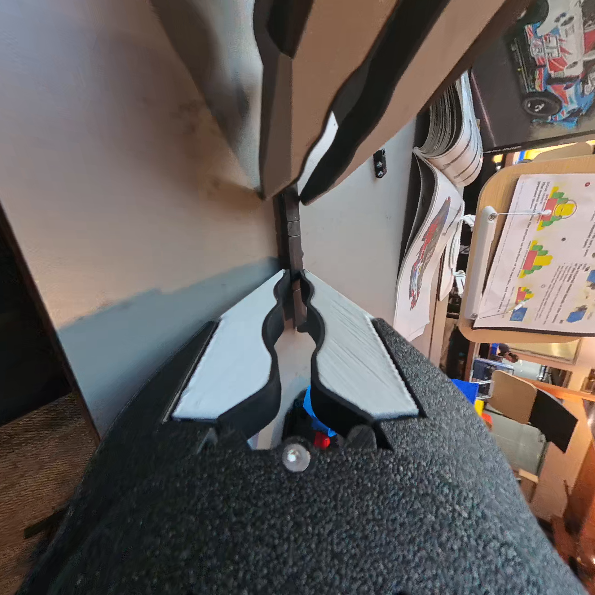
1. So how far away from us is pixel (222, 198) in this picture? Measure in cm.
11.5
2. So how far away from us is pixel (405, 116) in this picture? Measure in cm.
10.8
3. So how far away from us is pixel (323, 204) in this picture? Measure in cm.
17.6
4. So how far away from us is pixel (499, 132) in this picture? Measure in cm.
44.5
5. So how far away from us is pixel (580, 174) in this picture? Measure in cm.
39.2
6. So how far away from us is pixel (32, 445) in this picture? Measure in cm.
57.7
7. Along the viewing direction, how far away is pixel (249, 287)? Measure in cm.
13.7
